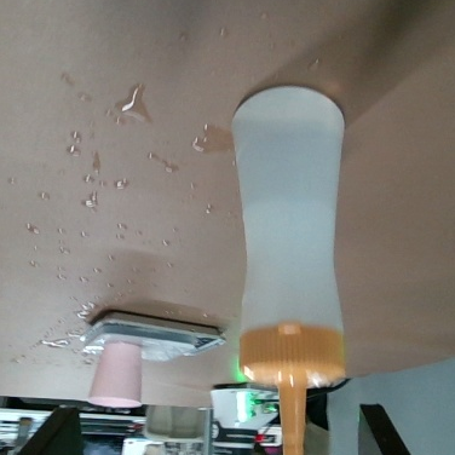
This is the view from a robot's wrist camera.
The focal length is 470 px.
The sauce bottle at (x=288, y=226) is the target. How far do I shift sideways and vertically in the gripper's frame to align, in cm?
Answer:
Shift 3.0 cm right and 5.7 cm up.
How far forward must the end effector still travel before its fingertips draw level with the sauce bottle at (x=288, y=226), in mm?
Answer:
Estimated 85 mm.
